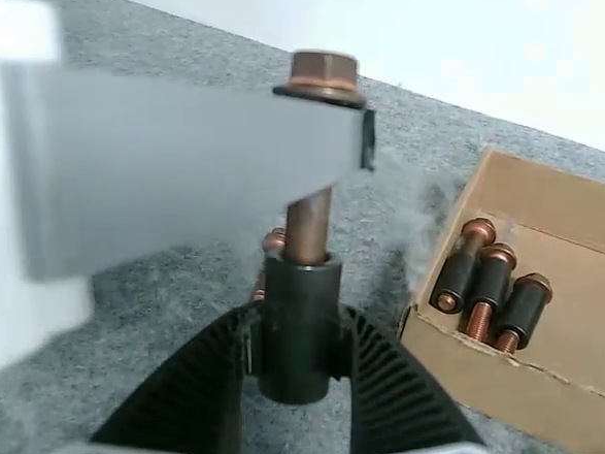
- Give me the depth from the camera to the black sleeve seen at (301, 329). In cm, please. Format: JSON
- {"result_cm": 11}
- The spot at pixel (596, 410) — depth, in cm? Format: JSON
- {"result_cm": 18}
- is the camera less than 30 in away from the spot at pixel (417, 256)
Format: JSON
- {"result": true}
